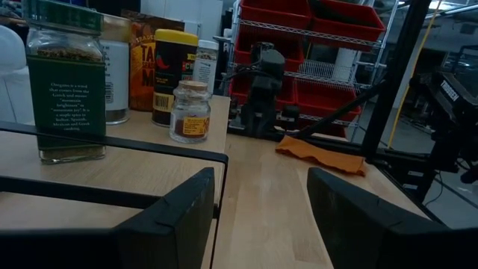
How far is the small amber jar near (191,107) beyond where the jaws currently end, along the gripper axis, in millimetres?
About 141 mm
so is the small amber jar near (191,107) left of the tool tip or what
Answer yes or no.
Yes
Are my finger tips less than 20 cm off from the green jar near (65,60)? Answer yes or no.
Yes
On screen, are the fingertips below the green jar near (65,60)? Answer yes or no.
Yes
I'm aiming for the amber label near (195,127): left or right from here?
Left
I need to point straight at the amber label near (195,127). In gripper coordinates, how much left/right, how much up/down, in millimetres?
57 mm left; 20 mm down
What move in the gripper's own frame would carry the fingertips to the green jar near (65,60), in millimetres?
127 mm left; 49 mm up; 70 mm forward
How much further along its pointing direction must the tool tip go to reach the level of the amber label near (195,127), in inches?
About 5.5 in
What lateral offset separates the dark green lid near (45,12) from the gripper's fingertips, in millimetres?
133 mm left
